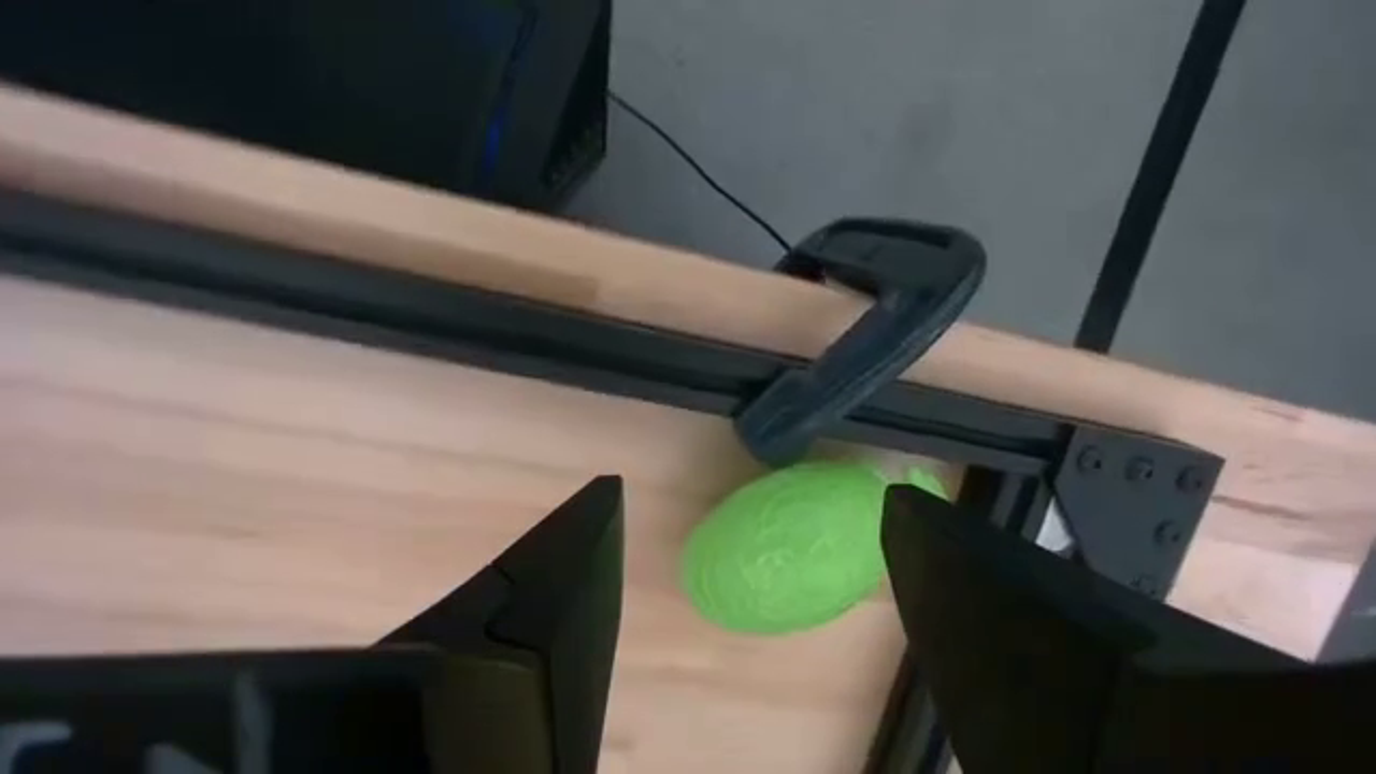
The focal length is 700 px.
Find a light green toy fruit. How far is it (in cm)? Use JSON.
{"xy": [781, 568], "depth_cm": 20.1}
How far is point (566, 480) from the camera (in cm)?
23.5
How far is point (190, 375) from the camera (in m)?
0.210
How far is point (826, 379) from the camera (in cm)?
20.2
